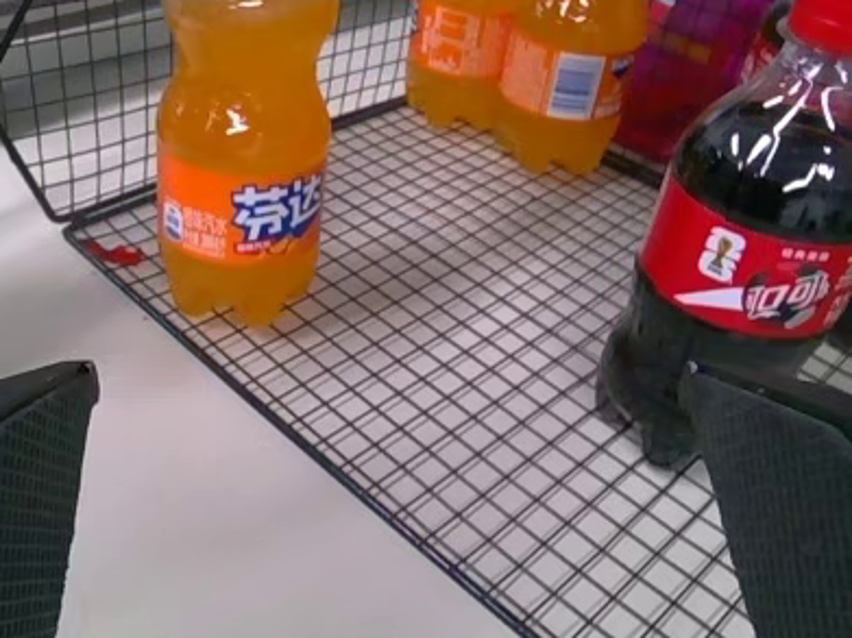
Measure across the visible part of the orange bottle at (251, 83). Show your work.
Real size ~ 5.1 cm
Edges: (169, 80), (318, 86)
Size in pixels = sqrt((318 - 169)**2 + (86 - 80)**2) = 149 px
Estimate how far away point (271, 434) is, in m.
0.293
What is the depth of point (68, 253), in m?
0.365
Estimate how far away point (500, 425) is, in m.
0.306
